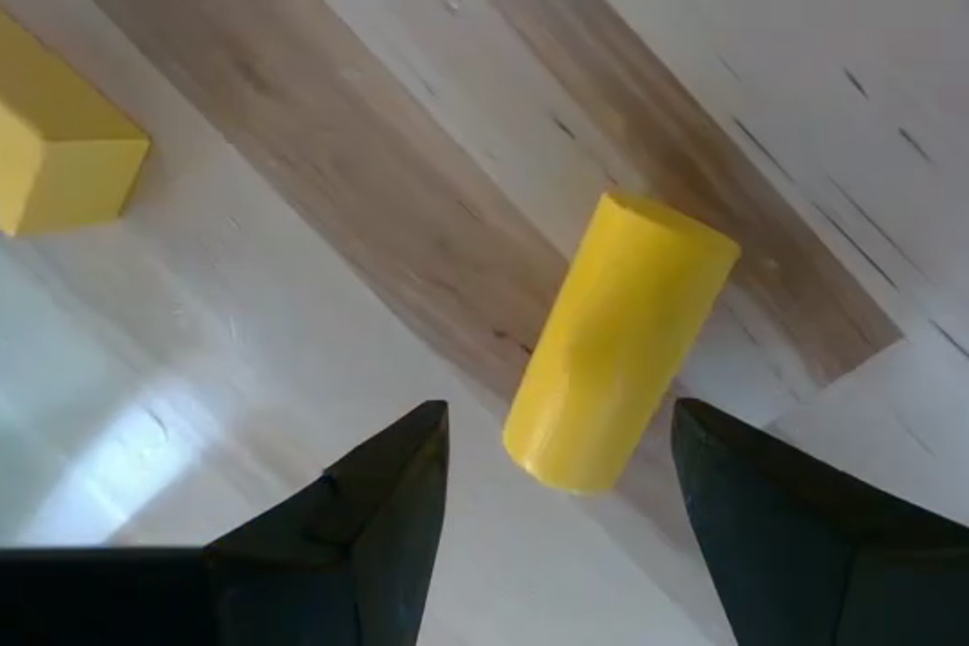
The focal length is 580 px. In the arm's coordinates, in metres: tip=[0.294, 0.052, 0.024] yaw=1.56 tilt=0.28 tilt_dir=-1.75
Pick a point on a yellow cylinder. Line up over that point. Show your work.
Yellow cylinder: pixel (619, 341)
Going straight down, the gripper lands at: (579, 405)
Gap right in the image: about 0.008 m
Gap up in the image: about 0.014 m
Image right, in the arm's axes = (cos(yaw), sin(yaw)) = (cos(1.56), sin(1.56)) = (0.011, 1.000)
Image up, in the arm's axes = (-sin(yaw), cos(yaw)) = (-1.000, 0.011)
Move = gap right * image right + gap up * image up = 0.008 * (0.011, 1.000) + 0.014 * (-1.000, 0.011) = (-0.014, 0.008) m
New position = tip + move = (0.294, 0.052) + (-0.014, 0.008) = (0.280, 0.060) m
Distance to move = sqrt((-0.014)^2 + 0.008^2) = 0.016 m
Lined up before moving (within 0.02 m)? 0.016 < 0.02, so yes
